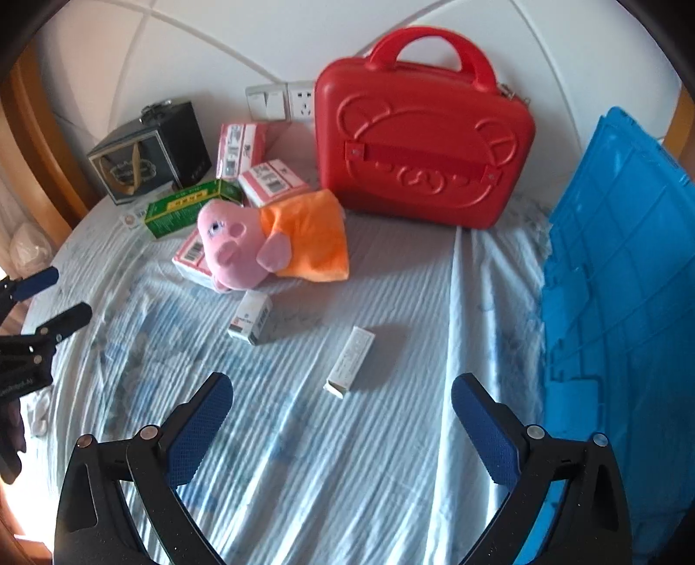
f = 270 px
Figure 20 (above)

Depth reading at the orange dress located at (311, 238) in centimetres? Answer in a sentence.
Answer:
Its depth is about 29.5cm.
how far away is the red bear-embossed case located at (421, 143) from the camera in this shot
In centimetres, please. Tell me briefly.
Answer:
Roughly 27.7cm from the viewpoint.
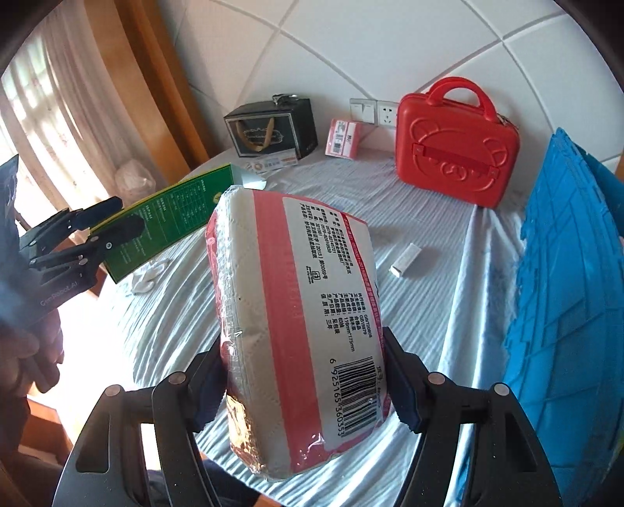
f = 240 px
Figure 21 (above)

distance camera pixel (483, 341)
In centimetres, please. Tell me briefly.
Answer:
Depth: 31.3cm.
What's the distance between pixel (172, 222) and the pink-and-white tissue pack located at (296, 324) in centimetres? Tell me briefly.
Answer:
Just about 17.3cm.
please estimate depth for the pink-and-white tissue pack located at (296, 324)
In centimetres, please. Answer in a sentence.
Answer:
The depth is 8.5cm.
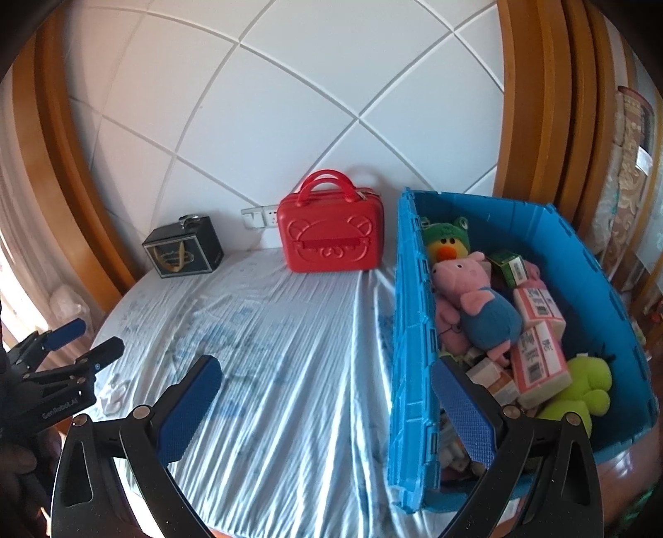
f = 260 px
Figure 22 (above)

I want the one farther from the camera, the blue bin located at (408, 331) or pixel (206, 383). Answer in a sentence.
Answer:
The blue bin located at (408, 331) sits farther back.
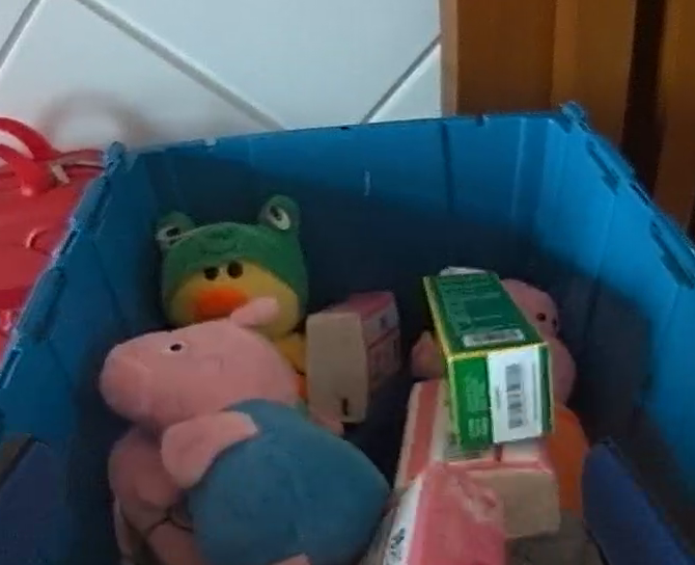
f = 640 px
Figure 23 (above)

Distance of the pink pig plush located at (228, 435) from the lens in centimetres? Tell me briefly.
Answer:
Roughly 32.2cm from the viewpoint.
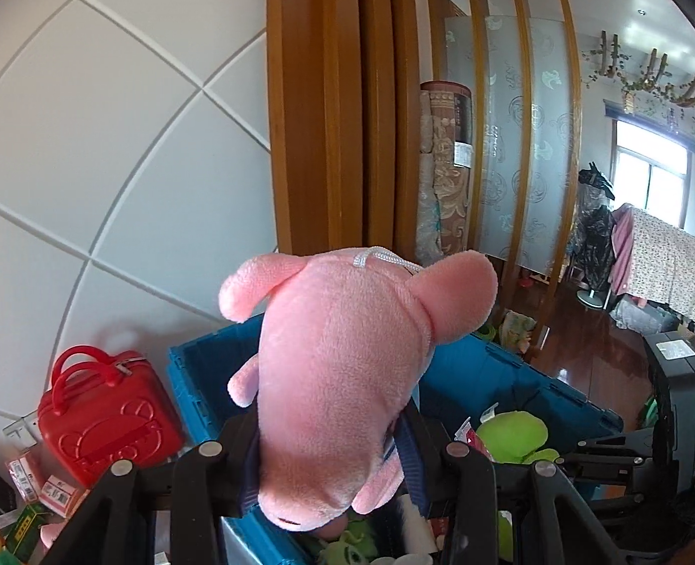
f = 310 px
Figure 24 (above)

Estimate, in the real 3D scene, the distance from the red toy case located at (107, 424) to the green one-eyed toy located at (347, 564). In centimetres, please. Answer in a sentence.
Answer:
My estimate is 46.9cm.
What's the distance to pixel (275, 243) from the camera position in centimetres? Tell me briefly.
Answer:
Estimated at 79.2cm.
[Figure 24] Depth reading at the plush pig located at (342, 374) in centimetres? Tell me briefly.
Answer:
Estimated at 8.6cm.
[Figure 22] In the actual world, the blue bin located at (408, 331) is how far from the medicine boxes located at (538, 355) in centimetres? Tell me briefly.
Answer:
22.0cm or so.
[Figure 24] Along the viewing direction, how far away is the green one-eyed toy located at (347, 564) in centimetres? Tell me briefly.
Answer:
22.8cm from the camera.
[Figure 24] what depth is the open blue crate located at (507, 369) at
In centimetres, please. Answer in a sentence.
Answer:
The depth is 39.4cm.
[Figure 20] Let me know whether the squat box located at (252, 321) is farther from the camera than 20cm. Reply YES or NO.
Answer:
YES
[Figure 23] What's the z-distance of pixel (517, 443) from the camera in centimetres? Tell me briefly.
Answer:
Roughly 33.0cm.
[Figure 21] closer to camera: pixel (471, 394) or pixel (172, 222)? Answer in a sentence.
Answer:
Pixel (471, 394) is in front.
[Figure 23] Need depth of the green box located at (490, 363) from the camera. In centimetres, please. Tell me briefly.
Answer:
31.5cm.
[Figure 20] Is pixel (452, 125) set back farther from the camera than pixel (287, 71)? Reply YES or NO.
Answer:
NO
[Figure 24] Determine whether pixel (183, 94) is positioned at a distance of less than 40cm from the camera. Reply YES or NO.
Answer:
NO
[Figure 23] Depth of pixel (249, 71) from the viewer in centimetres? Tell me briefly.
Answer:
About 72.5cm from the camera.
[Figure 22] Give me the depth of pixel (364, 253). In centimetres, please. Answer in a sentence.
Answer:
Its depth is about 71.3cm.
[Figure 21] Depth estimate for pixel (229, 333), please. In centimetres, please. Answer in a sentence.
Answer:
That's 7.8cm.
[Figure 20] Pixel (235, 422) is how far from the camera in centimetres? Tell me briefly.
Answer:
About 26.4cm.
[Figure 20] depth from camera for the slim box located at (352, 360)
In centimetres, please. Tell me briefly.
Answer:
About 28.5cm from the camera.
